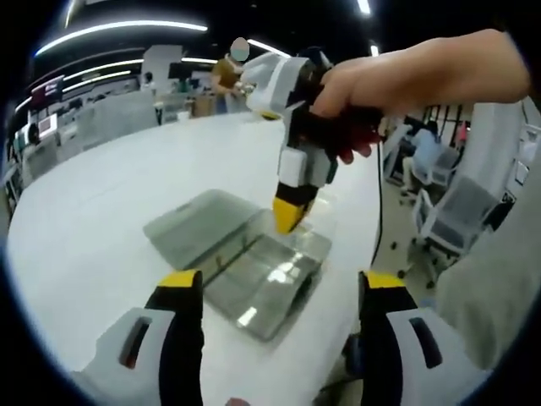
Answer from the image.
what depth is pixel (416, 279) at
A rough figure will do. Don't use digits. Thirty-nine inches
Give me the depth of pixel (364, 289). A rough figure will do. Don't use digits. Three inches
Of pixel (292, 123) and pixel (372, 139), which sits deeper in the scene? Pixel (372, 139)
